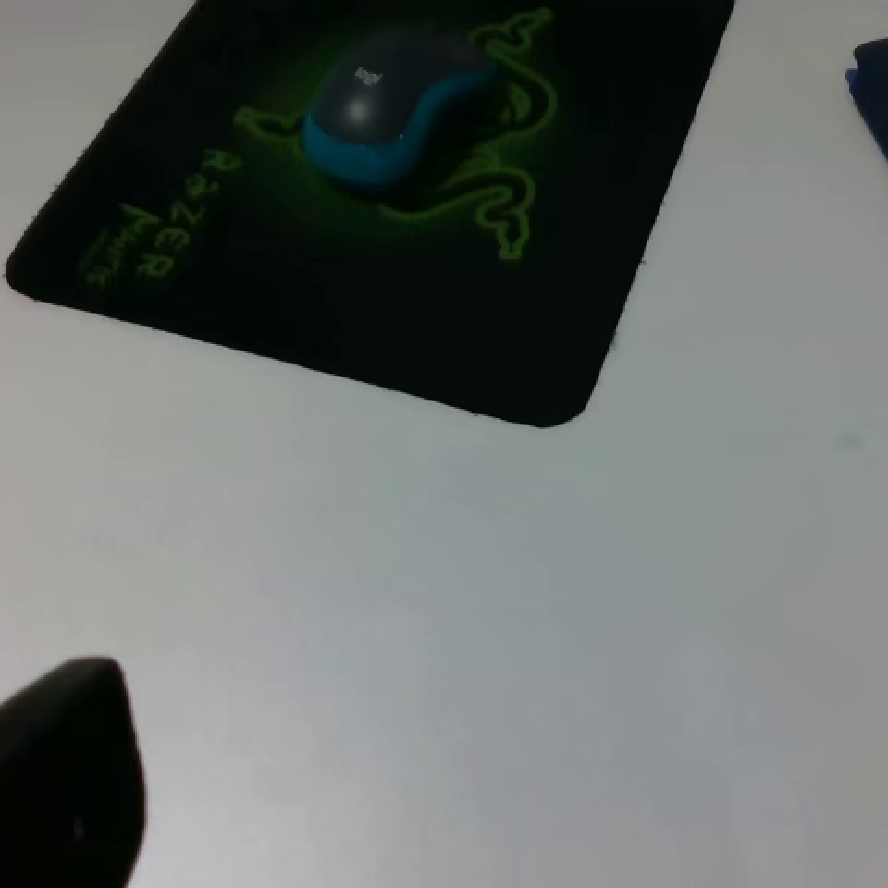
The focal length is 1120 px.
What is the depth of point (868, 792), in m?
0.338
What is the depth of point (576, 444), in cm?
40.4
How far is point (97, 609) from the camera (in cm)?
38.0
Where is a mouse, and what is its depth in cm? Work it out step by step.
Pixel: (382, 106)
Endpoints: (343, 57), (432, 135)
Size in the image = √((432 − 343)² + (135 − 57)²) = 118 px
Real size ≈ 4.9 cm
Depth = focal length × real size ÷ size in the image = 1120 × 4.9 ÷ 118 = 46.5 cm
